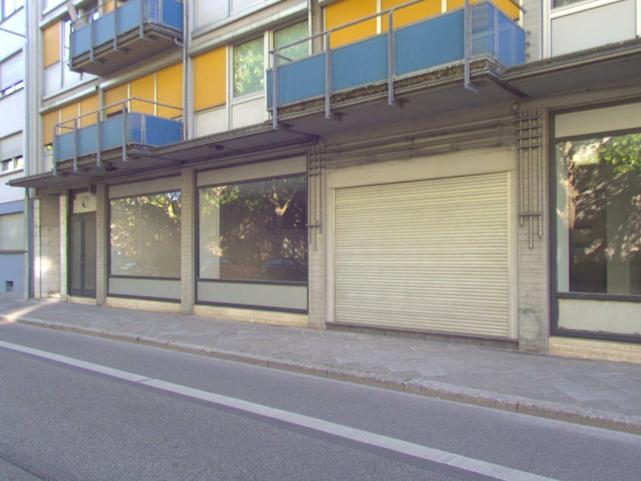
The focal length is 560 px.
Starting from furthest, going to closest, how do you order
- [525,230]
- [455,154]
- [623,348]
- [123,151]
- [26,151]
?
[26,151] → [123,151] → [455,154] → [525,230] → [623,348]

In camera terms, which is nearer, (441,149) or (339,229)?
(441,149)

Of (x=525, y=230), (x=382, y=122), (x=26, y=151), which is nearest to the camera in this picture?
(x=525, y=230)

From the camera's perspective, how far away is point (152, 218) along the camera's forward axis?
1677 cm

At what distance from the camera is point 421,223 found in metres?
9.30

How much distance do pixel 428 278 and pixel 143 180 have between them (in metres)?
8.54

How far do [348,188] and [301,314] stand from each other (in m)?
2.58

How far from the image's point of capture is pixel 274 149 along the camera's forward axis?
11.1 meters

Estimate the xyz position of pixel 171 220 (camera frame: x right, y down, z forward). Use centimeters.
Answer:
(-466, -61, 1726)

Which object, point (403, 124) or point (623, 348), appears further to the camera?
point (403, 124)

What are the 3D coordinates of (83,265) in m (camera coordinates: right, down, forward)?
(-7.04, 0.71, 16.34)

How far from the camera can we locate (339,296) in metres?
10.3

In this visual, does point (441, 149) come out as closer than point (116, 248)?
Yes

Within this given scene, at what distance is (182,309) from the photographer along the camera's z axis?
43.0 feet

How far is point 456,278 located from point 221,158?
588cm

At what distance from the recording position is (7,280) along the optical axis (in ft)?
64.9

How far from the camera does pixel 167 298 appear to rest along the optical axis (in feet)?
45.2

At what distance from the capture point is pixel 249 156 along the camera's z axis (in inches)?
461

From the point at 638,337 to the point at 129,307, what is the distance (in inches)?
463

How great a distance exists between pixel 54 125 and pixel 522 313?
15.6m

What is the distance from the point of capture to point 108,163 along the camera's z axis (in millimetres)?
13056

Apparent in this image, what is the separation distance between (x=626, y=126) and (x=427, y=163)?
284 cm

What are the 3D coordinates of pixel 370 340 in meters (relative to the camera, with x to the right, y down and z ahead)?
(0.84, 1.63, 9.45)
